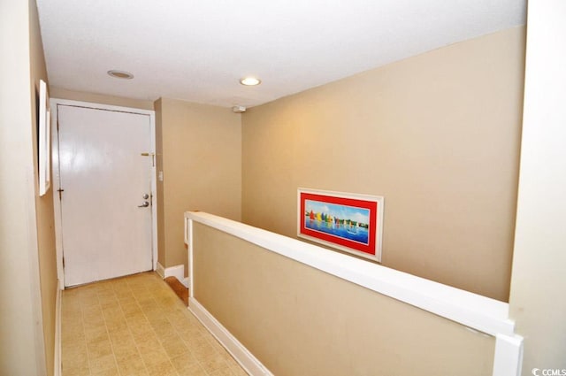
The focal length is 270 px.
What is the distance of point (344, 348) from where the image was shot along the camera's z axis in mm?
1225

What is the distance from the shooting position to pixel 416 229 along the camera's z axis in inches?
77.1

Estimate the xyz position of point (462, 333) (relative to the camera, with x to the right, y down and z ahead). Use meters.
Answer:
(0.56, 0.46, 0.86)

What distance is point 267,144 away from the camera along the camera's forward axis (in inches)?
134

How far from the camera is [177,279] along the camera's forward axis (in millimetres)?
3385

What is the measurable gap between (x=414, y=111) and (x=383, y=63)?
1.52ft

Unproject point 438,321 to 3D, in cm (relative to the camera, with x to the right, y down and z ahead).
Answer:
(52, 44, 91)

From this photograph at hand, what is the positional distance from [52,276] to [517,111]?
3.37 m

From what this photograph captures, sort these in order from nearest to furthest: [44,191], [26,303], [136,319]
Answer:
[26,303]
[44,191]
[136,319]

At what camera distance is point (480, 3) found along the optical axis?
1329 millimetres

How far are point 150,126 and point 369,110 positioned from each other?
2635mm

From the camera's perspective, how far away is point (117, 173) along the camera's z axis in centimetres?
325

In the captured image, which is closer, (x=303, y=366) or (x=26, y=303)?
(x=26, y=303)

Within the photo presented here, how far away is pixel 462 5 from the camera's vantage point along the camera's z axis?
53.3 inches

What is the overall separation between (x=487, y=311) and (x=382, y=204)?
1.38m

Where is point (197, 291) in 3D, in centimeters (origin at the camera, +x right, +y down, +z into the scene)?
(-79, 96, 255)

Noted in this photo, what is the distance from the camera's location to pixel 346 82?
7.91ft

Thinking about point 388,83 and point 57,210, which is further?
point 57,210

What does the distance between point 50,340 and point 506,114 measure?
112 inches

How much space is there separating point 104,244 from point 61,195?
70cm

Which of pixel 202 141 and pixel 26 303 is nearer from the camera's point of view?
pixel 26 303

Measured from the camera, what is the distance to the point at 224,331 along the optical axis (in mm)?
2145

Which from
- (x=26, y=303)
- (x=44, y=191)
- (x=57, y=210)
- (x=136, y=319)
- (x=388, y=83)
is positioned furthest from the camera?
(x=57, y=210)
